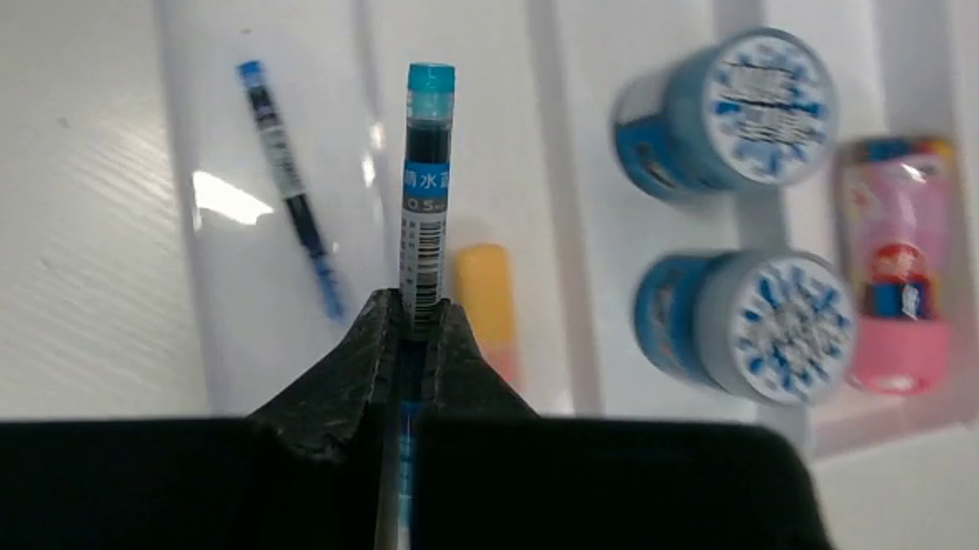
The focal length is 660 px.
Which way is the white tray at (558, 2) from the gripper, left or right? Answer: right
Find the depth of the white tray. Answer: ~30.9 centimeters
